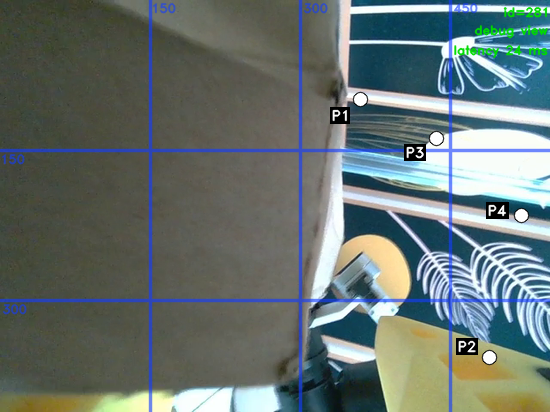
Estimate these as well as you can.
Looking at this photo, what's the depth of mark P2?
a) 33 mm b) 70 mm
b
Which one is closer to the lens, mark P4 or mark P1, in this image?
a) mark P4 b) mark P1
b
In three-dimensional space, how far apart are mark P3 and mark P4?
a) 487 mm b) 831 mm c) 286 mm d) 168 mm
c
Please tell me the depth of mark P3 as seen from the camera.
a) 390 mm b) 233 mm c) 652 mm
c
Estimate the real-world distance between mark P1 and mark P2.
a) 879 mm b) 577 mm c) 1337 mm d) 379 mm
b
